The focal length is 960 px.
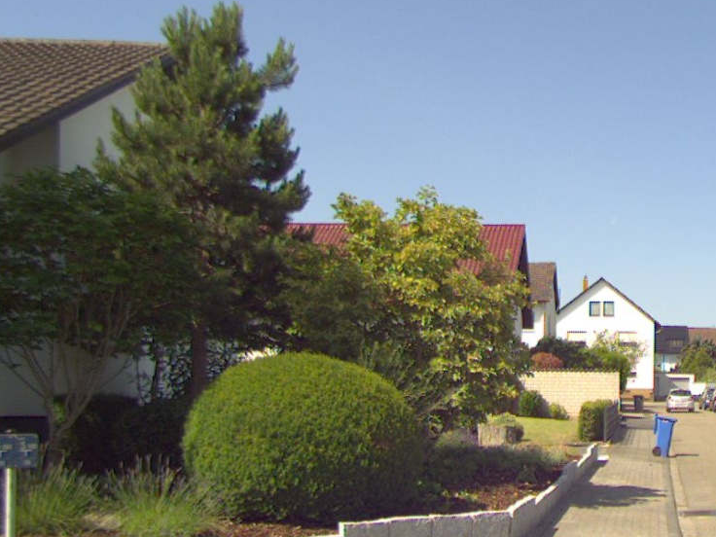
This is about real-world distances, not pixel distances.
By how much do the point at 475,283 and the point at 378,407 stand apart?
3278 mm

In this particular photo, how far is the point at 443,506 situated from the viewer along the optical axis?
9.55 metres

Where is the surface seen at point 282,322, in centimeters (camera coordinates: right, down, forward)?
(-101, 74, 1403)

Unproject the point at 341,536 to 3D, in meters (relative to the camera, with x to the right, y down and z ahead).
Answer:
(-0.12, 1.99, 7.46)

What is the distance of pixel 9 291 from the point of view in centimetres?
1038

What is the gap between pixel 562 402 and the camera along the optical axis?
34.4 metres

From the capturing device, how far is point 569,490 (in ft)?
41.6

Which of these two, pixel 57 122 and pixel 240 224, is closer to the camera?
pixel 240 224

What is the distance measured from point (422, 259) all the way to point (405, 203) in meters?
0.86

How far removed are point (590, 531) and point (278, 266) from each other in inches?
220

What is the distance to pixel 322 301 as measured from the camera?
12.0m

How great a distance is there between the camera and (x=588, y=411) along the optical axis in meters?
24.7

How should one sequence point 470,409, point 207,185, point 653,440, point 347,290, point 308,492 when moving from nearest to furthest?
point 308,492 → point 347,290 → point 470,409 → point 207,185 → point 653,440

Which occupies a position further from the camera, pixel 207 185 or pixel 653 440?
pixel 653 440

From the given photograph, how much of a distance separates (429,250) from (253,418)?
4173 mm

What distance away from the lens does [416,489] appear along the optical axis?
10.5 metres

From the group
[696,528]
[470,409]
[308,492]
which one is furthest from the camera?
[470,409]

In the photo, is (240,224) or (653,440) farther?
(653,440)

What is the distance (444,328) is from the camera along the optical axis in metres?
11.5

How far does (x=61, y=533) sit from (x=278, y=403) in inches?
75.5

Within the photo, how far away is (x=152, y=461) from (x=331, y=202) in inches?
153

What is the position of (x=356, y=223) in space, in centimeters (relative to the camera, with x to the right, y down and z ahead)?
(2, -55, 1274)

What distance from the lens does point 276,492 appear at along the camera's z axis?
841cm
